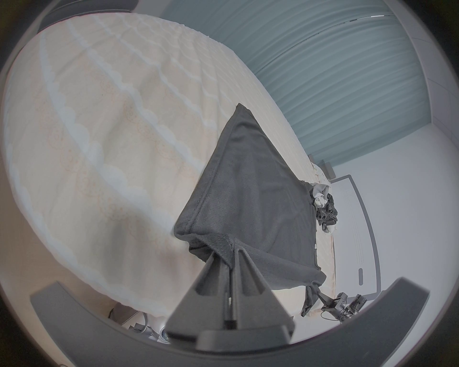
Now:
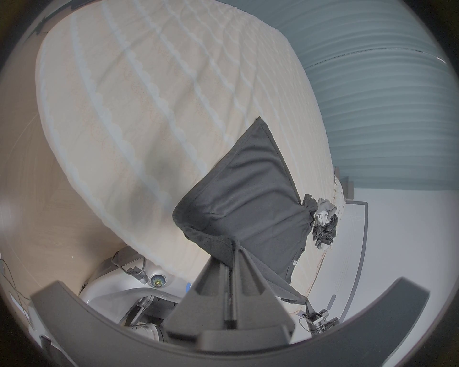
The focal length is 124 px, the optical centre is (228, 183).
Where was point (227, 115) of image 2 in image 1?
[200, 101]
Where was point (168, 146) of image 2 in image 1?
[135, 127]
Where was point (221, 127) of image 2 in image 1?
[196, 111]
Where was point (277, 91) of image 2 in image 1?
[239, 88]
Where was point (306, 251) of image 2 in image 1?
[318, 237]
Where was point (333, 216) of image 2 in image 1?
[328, 195]
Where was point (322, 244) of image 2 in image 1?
[328, 227]
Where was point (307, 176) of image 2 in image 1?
[292, 163]
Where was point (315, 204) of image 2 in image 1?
[310, 186]
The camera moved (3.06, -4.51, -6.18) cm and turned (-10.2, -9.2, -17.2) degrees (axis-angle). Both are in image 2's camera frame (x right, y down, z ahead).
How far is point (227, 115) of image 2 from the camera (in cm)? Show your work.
Same point in image 1: (200, 101)
Lens distortion: too large to triangulate
Estimated depth: about 22.7 cm
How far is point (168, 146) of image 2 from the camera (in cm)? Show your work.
Same point in image 1: (135, 127)
Lens distortion: too large to triangulate
Estimated depth: about 16.2 cm
